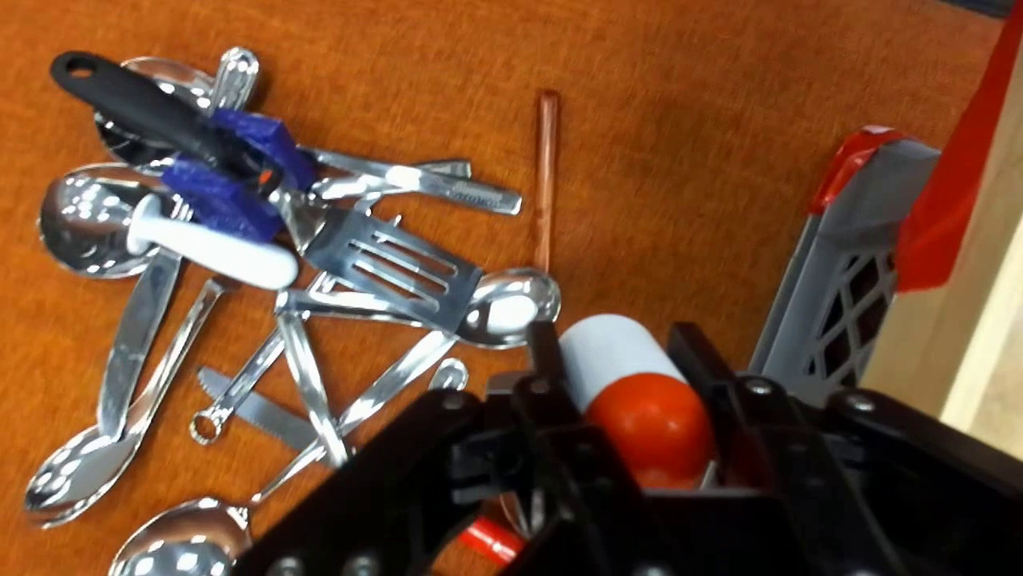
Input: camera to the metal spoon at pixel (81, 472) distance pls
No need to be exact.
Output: 13in
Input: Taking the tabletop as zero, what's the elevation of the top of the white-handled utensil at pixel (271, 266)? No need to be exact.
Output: 1in
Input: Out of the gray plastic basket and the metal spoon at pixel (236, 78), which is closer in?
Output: the gray plastic basket
